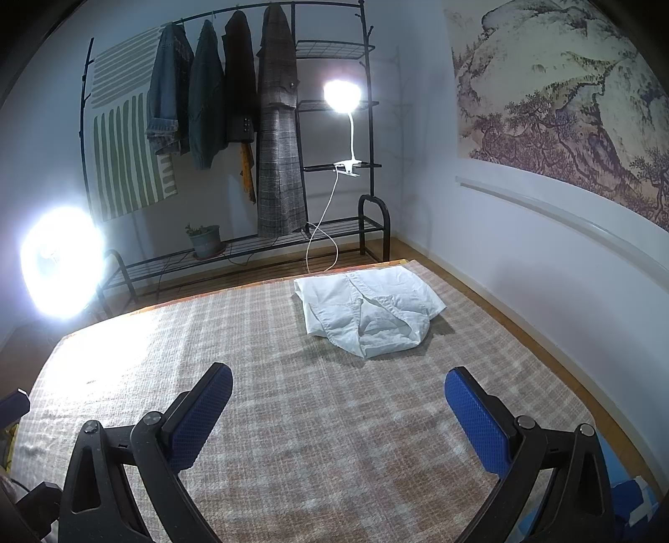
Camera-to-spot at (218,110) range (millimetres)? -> Approx. 644 millimetres
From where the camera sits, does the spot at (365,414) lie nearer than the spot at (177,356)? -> Yes
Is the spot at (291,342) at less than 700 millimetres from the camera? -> Yes
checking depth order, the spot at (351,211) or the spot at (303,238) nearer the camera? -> The spot at (303,238)
